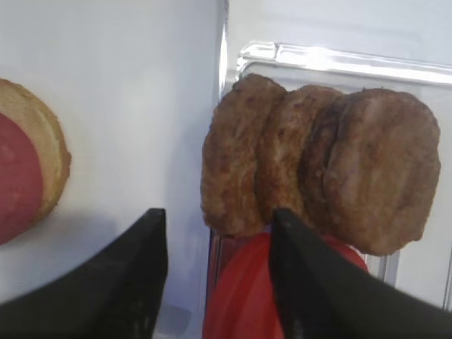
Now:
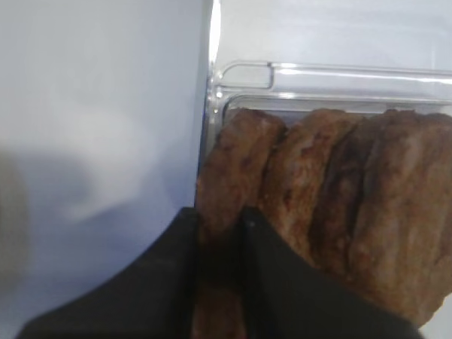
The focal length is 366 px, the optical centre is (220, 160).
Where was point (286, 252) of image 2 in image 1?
on the gripper
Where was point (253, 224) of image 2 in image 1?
on the gripper
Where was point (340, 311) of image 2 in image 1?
on the gripper
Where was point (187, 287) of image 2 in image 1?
on the gripper
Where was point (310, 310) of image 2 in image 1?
on the gripper
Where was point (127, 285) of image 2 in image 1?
on the gripper
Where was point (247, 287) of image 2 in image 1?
on the gripper
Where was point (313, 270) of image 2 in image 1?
on the gripper
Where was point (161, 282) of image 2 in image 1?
on the gripper
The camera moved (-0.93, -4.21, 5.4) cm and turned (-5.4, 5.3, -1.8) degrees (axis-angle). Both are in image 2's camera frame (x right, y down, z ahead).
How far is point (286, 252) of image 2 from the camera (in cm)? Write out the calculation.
Same point in image 1: it moves with the camera, so can't triangulate
Depth by eye ≈ 8.8 cm
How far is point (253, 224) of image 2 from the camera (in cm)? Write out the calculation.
Same point in image 1: it moves with the camera, so can't triangulate
Depth by eye ≈ 10.4 cm
